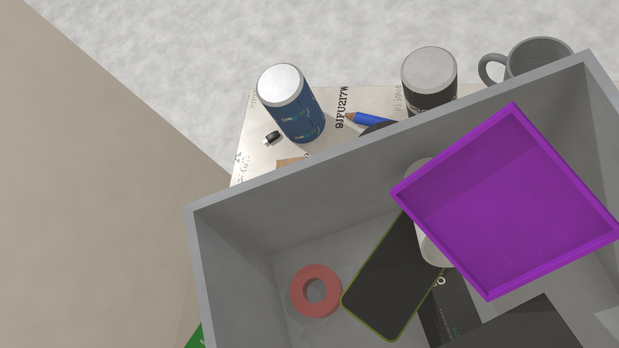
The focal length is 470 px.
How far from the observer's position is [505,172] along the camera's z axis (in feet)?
1.220

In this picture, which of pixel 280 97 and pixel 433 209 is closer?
pixel 433 209

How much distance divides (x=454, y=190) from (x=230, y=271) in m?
0.246

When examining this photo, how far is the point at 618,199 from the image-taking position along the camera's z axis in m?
0.440

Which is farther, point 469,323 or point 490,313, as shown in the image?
point 490,313

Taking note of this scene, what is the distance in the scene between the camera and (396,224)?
509 mm

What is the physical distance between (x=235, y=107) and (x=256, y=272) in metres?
1.293

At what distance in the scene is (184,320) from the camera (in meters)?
1.075

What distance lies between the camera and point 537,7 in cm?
159.5

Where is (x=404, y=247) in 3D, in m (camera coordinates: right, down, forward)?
(0.101, 0.078, 0.501)

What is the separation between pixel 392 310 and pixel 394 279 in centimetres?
3.1

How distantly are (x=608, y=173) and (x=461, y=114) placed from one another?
148mm

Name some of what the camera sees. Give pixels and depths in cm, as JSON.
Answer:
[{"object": "can", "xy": [291, 102], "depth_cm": 60.2}, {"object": "tray", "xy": [505, 206], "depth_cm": 38.3}, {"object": "plug", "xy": [271, 137], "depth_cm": 72.0}]

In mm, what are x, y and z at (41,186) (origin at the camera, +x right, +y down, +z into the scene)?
(-395, 19, 695)

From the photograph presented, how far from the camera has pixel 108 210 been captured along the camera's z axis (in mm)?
831

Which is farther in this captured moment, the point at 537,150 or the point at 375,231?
the point at 375,231

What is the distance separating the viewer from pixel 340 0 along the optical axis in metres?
1.842

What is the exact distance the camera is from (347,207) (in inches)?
22.37
